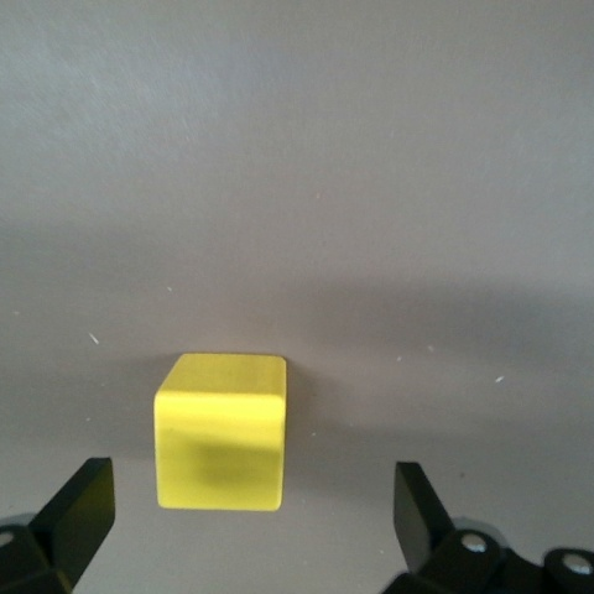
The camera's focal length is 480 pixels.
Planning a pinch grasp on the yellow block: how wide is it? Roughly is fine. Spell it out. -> two inches
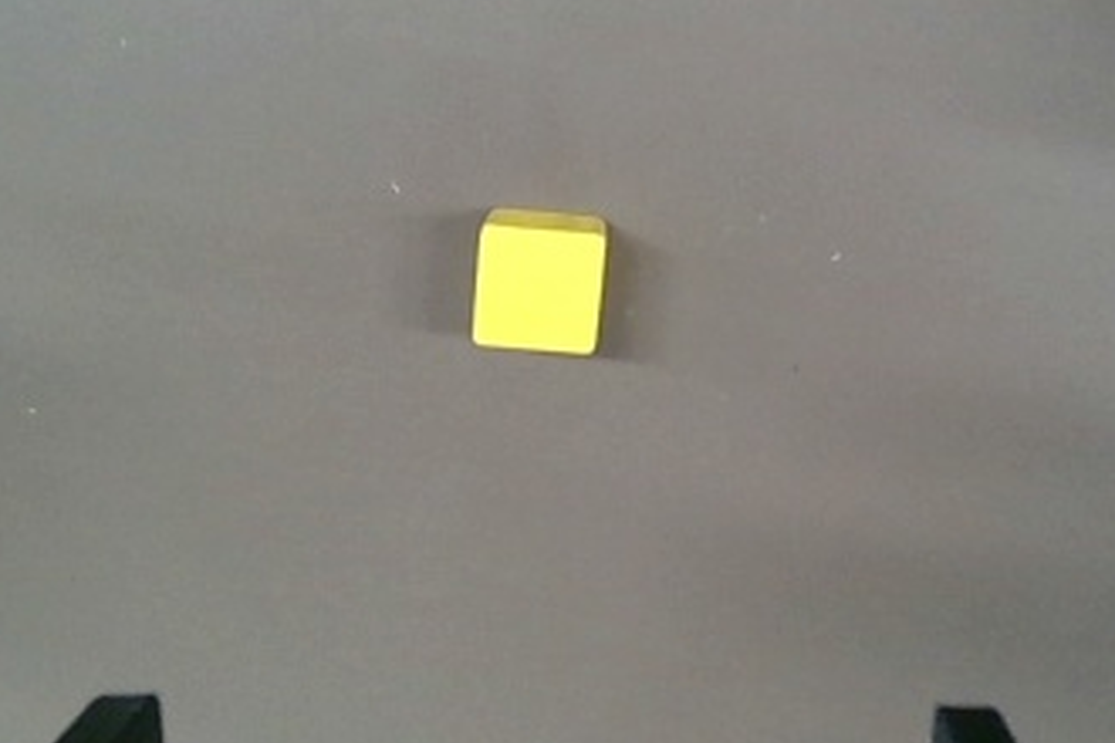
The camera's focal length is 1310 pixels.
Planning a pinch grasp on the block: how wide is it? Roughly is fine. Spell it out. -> two inches
